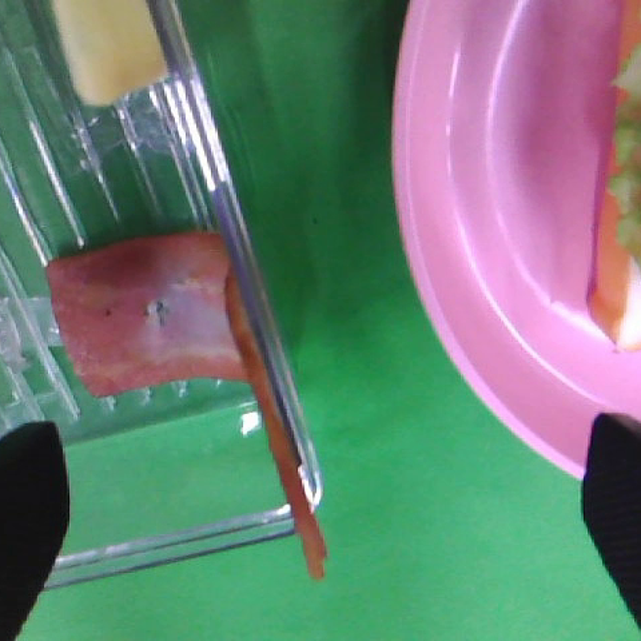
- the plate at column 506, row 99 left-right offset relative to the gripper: 4.5 centimeters to the right
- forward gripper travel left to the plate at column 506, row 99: 6.2 centimeters
